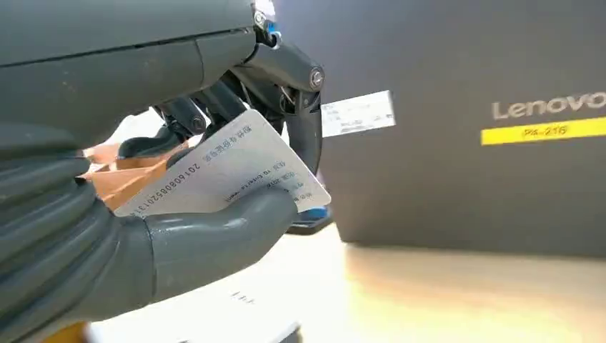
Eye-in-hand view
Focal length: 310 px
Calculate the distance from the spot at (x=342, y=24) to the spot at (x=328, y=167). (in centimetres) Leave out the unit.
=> 13.1
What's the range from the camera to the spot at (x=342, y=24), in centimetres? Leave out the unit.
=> 24.0
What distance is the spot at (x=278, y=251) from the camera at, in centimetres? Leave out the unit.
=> 36.9
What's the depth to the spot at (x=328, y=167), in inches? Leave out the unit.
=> 12.2
